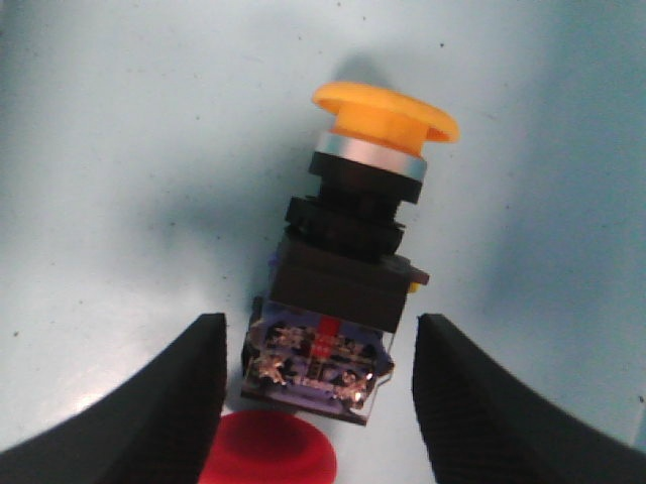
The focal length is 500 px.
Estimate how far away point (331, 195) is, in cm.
12.5
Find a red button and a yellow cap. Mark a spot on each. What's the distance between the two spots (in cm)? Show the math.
Red button: pixel (260, 446), depth ≈ 12.8 cm
Yellow cap: pixel (387, 118), depth ≈ 12.0 cm
Difference across the image ≈ 8.8 cm
Depth difference = 12.8 − 12.0 = 0.8 cm
Straight-line distance = √(difference across the image² + depth difference²) = √(8.8² + 0.8²) = 8.8 cm
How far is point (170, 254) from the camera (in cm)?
14.9
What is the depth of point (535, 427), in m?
0.071
